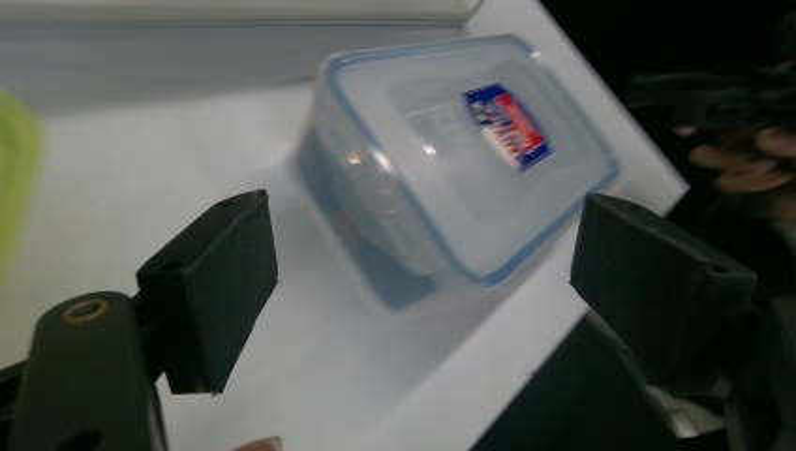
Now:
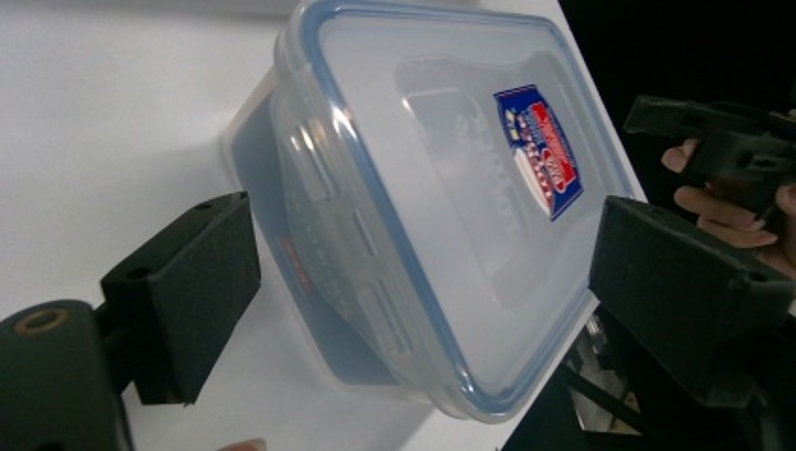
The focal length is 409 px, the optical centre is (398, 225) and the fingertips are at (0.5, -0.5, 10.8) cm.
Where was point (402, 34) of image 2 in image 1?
[390, 68]
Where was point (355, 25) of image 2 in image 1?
[358, 68]
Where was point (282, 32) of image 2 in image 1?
[315, 82]
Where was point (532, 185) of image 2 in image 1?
[497, 149]
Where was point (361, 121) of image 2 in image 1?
[369, 123]
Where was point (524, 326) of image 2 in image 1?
[505, 237]
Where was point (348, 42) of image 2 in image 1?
[355, 78]
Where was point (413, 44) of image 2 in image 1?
[399, 72]
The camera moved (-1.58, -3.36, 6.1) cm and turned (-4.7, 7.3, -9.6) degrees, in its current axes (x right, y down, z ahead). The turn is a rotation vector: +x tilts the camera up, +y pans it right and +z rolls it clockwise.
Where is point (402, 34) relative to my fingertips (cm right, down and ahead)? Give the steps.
In image 1: (390, 68)
Lens distortion: small
With the camera's turn undone = (390, 68) rotated by (4.7, -7.3, 9.6) degrees = (367, 24)
Disparity in x = 367 - 402 = -35 px
Pixels from centre = 367 - 398 = -31 px
Depth = (focal length * move right - pixels from centre * move ahead) / disparity = (409 * (-1.58) - (-31) * 6.1) / (-35) = (-646.22 - (-189.1)) / (-35) = -457.12 / (-35) = 13.1 cm
Right of the camera = (x - centre x) * depth / focal length = (402 - 398) * 13.1 / 409 = 0.1 cm
Down from the camera = (y - centre y) * depth / focal length = (34 - 225) * 13.1 / 409 = -6.1 cm
From the fingertips = (right, down, depth) - fingertips = (0.1, -6.1, 13.1) - (0.5, -0.5, 10.8) = (-0.4, -5.6, 2.3) cm
Between the fingers? no
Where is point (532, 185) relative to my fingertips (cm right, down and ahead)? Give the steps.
In image 1: (497, 149)
Lens distortion: small
With the camera's turn undone = (497, 149) rotated by (4.7, -7.3, 9.6) degrees = (459, 129)
Disparity in x = 459 - 532 = -73 px
Pixels from centre = 459 - 398 = 61 px
Depth = (focal length * move right - pixels from centre * move ahead) / disparity = (409 * (-1.58) - 61 * 6.1) / (-73) = (-646.22 - 372.1) / (-73) = -1018.32 / (-73) = 13.9 cm
Right of the camera = (x - centre x) * depth / focal length = (532 - 398) * 13.9 / 409 = 4.6 cm
Down from the camera = (y - centre y) * depth / focal length = (185 - 225) * 13.9 / 409 = -1.4 cm
From the fingertips = (right, down, depth) - fingertips = (4.6, -1.4, 13.9) - (0.5, -0.5, 10.8) = (4.1, -0.9, 3.1) cm
Between the fingers? no
